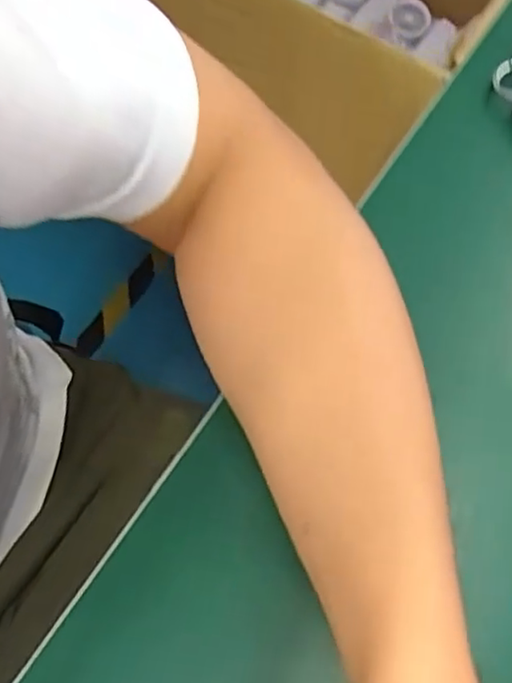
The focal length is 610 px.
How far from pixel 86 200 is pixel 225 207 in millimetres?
58

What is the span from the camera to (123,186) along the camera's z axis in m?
0.259

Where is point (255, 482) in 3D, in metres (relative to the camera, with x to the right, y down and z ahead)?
(0.004, 0.070, 0.304)

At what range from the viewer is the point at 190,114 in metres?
0.249

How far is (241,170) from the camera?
0.282 m

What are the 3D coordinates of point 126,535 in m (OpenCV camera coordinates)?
(-0.057, 0.092, 0.308)

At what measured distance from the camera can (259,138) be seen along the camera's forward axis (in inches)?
11.29

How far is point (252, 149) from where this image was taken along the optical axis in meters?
0.284

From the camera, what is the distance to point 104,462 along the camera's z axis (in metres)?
0.485

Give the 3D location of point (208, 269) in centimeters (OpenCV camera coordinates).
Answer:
(-1.8, -3.4, 29.2)

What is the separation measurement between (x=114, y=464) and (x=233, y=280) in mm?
249

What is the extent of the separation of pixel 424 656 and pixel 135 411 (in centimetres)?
34.6

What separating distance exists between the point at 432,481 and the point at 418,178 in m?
0.349

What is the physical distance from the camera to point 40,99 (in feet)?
0.713

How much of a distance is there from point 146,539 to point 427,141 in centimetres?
36.1

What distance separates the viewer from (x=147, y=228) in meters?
0.305

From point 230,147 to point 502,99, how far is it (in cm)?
18.6

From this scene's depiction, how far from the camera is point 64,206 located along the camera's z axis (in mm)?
267
